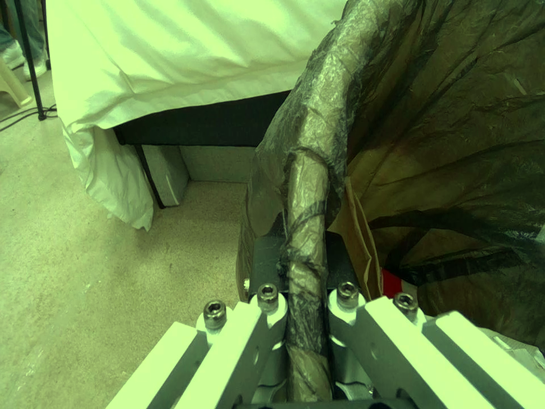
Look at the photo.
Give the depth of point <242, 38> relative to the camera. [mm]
436 millimetres
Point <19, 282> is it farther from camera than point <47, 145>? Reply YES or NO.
NO
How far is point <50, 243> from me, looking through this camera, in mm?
802 millimetres
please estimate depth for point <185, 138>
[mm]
640 millimetres
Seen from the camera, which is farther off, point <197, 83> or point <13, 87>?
point <13, 87>
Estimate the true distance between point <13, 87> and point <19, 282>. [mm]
1042 millimetres
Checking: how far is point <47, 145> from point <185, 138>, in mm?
867 millimetres
